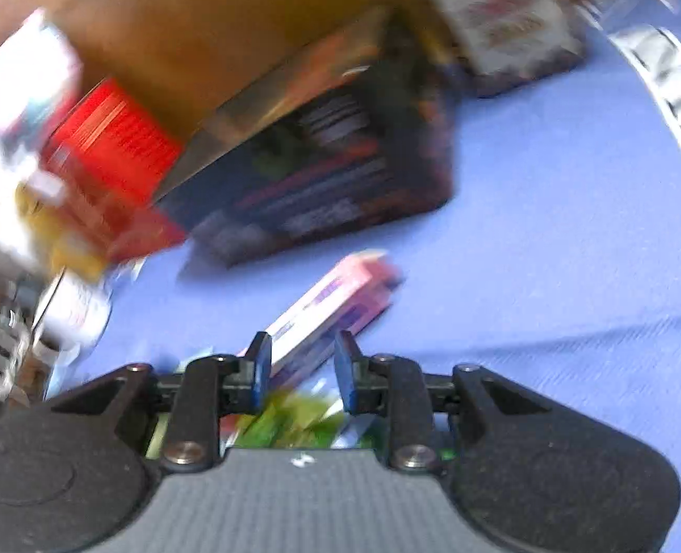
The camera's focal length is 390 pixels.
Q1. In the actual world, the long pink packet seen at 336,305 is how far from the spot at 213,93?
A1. I'd say 32.7 cm.

